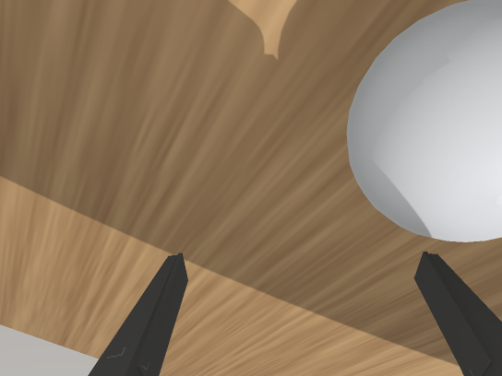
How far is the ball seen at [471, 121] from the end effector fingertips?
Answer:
6.8 centimetres
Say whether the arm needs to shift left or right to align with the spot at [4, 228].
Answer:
left
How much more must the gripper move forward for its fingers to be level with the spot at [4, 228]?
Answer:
6.4 centimetres
